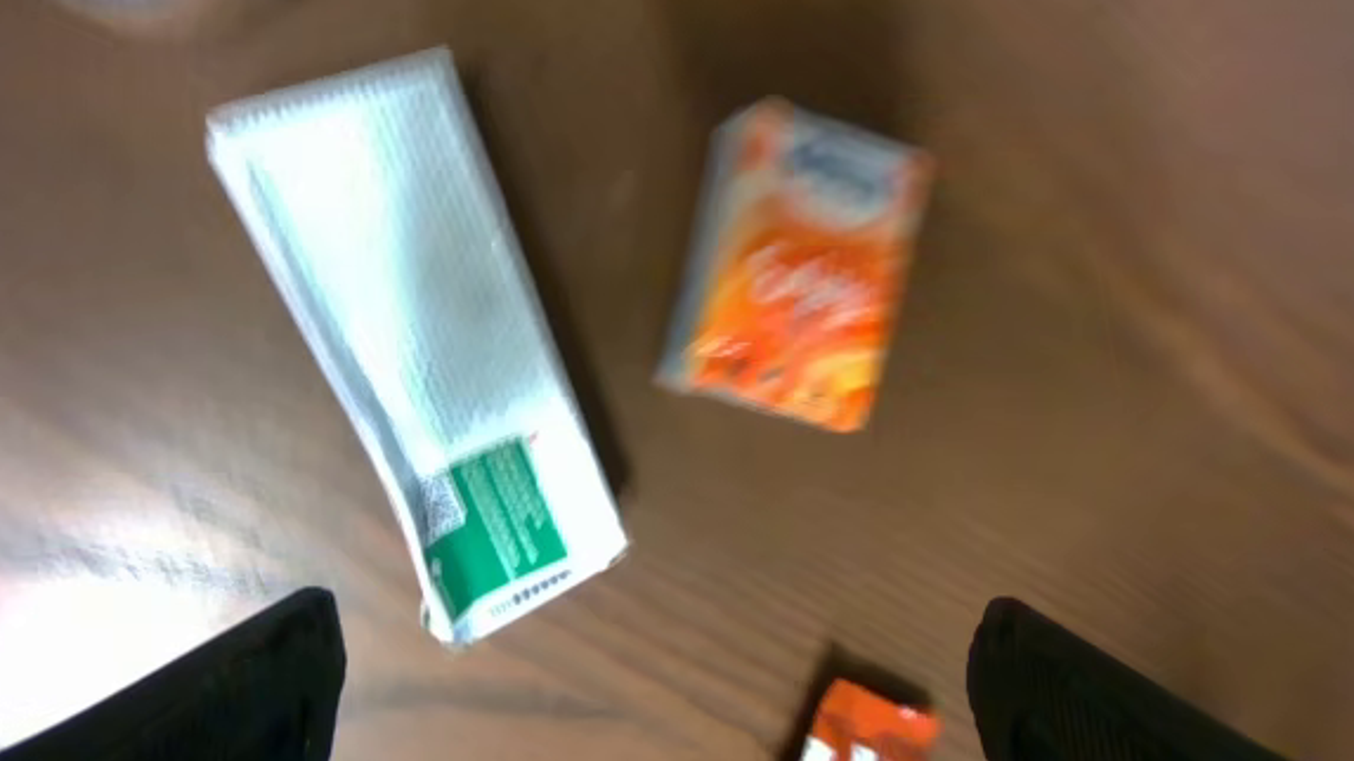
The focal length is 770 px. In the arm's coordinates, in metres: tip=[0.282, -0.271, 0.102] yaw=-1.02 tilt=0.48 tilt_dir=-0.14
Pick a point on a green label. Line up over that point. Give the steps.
Green label: pixel (492, 542)
Spot straight below the gripper: (523, 479)
Offset right in the image ≈ -0.008 m
Offset up in the image ≈ -0.014 m
Image right, in the arm's axes = (cos(yaw), sin(yaw)) = (cos(-1.02), sin(-1.02)) = (0.523, -0.852)
Image up, in the arm's axes = (-sin(yaw), cos(yaw)) = (0.852, 0.523)
Move = offset right × image right + offset up × image up = -0.008 × (0.523, -0.852) + (-0.014) × (0.852, 0.523) = (-0.016, -0.001) m
New position = tip + move = (0.282, -0.271) + (-0.016, -0.001) = (0.266, -0.272) m
Distance to move = √((-0.016)² + (-0.001)²) = 0.016 m
Lined up before moving (within 0.02 m)? 0.016 < 0.02, so yes
